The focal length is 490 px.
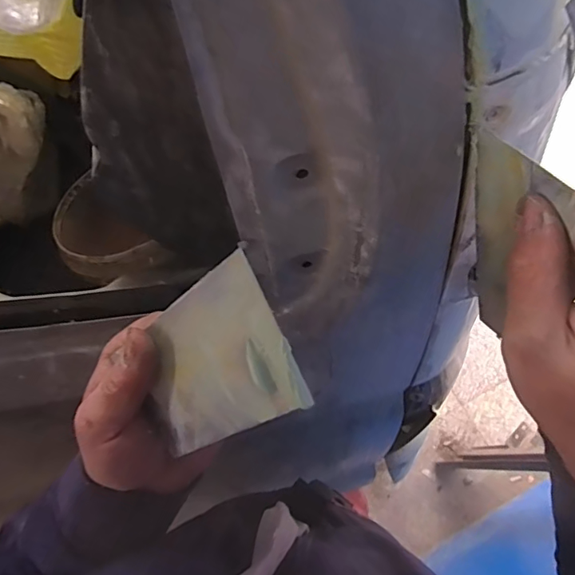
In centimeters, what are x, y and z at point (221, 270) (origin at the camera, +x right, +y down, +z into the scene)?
(-3.0, -0.8, 22.5)

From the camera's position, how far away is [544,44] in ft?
0.776

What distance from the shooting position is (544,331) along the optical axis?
0.220 metres

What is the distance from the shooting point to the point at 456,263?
0.355 metres

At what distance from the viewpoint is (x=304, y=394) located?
219mm

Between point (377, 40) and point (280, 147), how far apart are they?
6.9 cm

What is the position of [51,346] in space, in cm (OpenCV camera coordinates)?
(-16.5, 4.1, 34.2)

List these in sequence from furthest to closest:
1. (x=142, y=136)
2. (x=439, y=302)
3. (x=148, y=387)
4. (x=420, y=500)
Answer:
(x=420, y=500), (x=439, y=302), (x=142, y=136), (x=148, y=387)

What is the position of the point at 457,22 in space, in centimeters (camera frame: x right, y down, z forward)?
(7.2, -11.2, 20.7)

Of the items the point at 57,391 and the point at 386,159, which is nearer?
the point at 386,159

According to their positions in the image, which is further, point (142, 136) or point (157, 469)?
point (142, 136)

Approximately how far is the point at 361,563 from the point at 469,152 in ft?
0.940

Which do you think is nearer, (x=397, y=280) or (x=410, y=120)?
(x=410, y=120)

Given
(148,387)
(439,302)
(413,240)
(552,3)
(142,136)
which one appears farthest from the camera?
(439,302)

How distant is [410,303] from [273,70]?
22.3cm

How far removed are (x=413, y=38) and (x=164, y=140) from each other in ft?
0.707

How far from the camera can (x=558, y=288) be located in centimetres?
22.1

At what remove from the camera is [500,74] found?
0.233 metres

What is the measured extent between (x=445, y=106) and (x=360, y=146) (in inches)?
1.74

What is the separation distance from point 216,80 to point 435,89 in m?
0.101

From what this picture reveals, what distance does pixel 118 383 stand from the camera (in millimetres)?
270

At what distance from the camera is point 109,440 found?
0.281 meters

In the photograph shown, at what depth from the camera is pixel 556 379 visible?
8.50 inches
